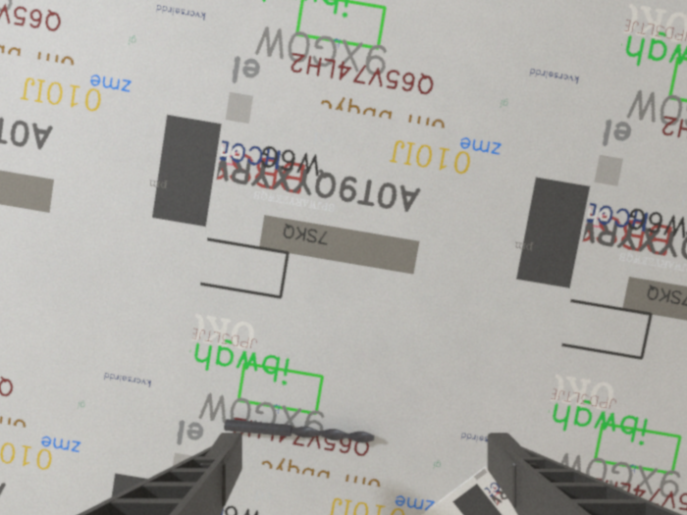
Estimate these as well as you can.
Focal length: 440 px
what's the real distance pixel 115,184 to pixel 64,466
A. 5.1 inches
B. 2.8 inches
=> A. 5.1 inches
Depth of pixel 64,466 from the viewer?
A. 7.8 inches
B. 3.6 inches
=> A. 7.8 inches
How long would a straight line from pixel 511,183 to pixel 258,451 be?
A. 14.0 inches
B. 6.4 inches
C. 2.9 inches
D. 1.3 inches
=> B. 6.4 inches
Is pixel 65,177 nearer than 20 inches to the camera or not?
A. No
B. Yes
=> B. Yes
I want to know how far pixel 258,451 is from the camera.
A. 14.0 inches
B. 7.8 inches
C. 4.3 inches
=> B. 7.8 inches
